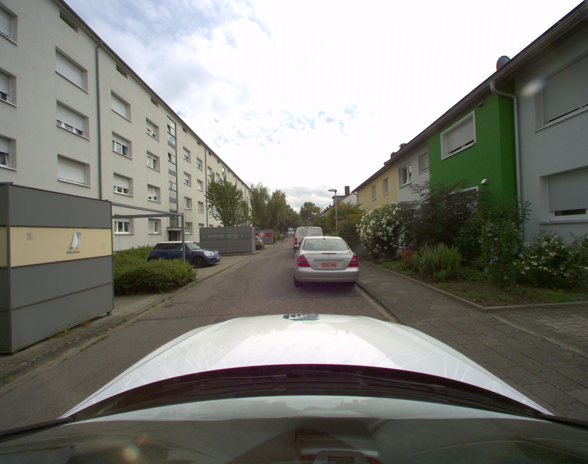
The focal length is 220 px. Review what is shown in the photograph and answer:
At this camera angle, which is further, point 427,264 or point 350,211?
point 350,211

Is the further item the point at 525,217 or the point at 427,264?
the point at 525,217

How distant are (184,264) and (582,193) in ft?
36.8

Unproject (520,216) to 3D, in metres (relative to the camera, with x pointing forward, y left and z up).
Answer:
(6.73, -6.80, 0.43)

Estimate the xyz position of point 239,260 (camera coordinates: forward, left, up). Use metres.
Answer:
(14.02, 3.75, -1.88)

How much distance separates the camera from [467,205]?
8.06 meters

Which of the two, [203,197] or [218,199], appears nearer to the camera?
[218,199]

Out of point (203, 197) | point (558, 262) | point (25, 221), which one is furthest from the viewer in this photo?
point (203, 197)

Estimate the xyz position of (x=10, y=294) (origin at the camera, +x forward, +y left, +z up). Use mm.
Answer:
(2936, 3834, -844)

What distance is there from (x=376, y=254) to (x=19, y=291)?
1097 cm

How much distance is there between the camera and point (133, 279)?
20.5 ft

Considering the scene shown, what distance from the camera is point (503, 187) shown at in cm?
689

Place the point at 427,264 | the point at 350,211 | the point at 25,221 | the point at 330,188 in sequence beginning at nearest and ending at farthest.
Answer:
the point at 25,221 → the point at 427,264 → the point at 330,188 → the point at 350,211

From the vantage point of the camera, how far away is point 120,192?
55.3 ft

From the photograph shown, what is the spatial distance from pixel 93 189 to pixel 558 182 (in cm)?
2080

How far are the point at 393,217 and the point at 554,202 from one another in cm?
437

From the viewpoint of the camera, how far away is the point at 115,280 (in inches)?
181

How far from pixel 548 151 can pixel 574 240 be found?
2.96 metres

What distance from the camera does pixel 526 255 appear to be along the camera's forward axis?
5.06 metres

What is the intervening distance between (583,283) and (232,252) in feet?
61.0

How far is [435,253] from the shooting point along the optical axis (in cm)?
584

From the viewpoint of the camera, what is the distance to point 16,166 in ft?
31.7

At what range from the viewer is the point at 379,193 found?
18022 millimetres
